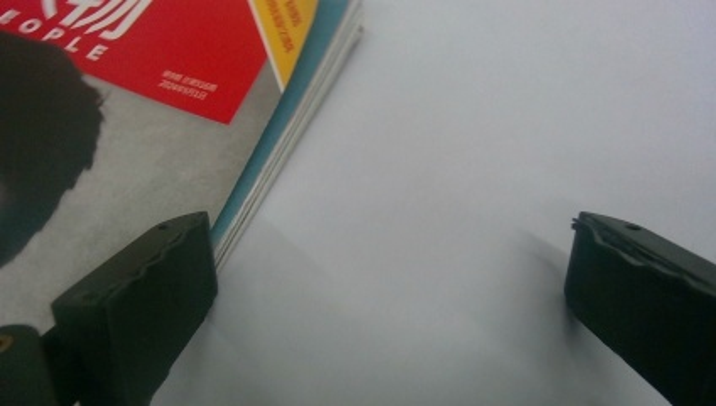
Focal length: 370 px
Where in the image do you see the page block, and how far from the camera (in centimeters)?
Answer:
(x=279, y=144), 12 cm
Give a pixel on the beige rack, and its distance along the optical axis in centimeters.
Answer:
There isn't a beige rack in this view.
